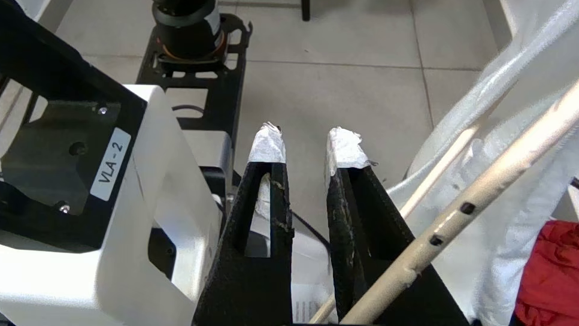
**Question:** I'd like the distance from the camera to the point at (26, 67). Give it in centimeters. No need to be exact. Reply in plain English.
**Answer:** Relative to the camera, the point at (26, 67) sits at a depth of 19 centimeters.

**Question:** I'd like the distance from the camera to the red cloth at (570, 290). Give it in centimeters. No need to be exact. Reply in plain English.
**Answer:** Relative to the camera, the red cloth at (570, 290) sits at a depth of 52 centimeters.

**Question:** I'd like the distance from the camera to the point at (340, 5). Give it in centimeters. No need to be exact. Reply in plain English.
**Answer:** Relative to the camera, the point at (340, 5) sits at a depth of 139 centimeters.

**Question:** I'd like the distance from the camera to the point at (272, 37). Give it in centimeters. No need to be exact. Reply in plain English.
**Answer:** Relative to the camera, the point at (272, 37) sits at a depth of 131 centimeters.

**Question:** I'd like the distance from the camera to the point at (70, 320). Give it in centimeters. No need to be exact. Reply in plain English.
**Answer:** Relative to the camera, the point at (70, 320) sits at a depth of 21 centimeters.

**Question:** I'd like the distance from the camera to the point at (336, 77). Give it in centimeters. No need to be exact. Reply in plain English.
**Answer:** Relative to the camera, the point at (336, 77) sits at a depth of 122 centimeters.

